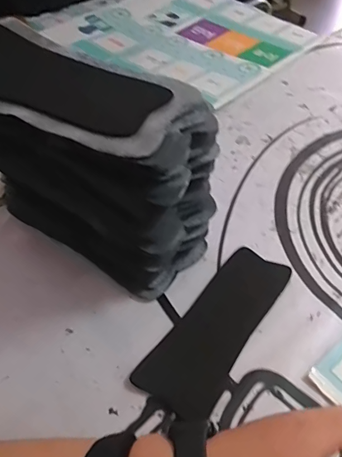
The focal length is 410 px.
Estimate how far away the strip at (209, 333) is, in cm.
39.5
